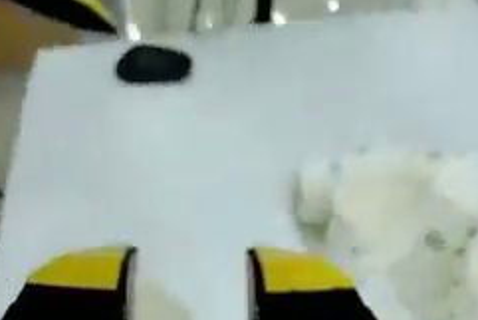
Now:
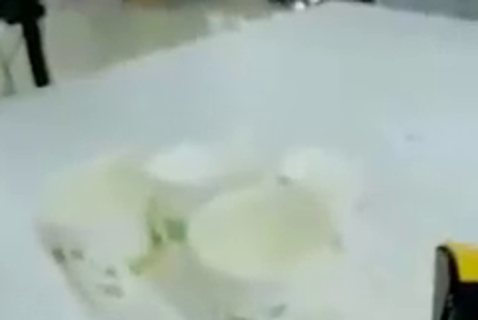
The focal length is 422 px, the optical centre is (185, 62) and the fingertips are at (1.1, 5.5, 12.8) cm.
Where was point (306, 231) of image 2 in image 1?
out of view
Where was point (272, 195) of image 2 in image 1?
out of view
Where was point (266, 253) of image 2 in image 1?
out of view
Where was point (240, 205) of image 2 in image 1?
out of view
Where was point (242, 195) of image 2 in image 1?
out of view
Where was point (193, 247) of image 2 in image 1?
[448, 262]
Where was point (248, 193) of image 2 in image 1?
out of view
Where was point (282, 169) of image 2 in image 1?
out of view
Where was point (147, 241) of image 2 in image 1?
[410, 247]
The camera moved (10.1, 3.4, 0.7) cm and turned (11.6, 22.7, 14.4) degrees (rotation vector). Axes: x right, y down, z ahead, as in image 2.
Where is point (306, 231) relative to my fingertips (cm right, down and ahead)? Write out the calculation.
Match in image 1: out of view, so can't triangulate
Estimated depth: about 19.6 cm
Right of the camera: about 6.1 cm
Down from the camera: about 8.6 cm
From the fingertips = (right, down, depth) - fingertips = (6.1, 8.6, 19.6) - (1.1, 5.5, 12.8) = (5.0, 3.1, 6.8) cm
Between the fingers? no
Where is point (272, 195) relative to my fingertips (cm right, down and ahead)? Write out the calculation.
Match in image 1: out of view, so can't triangulate
Estimated depth: about 21.8 cm
Right of the camera: about 4.7 cm
Down from the camera: about 7.3 cm
From the fingertips = (right, down, depth) - fingertips = (4.7, 7.3, 21.8) - (1.1, 5.5, 12.8) = (3.6, 1.8, 9.0) cm
Between the fingers? no
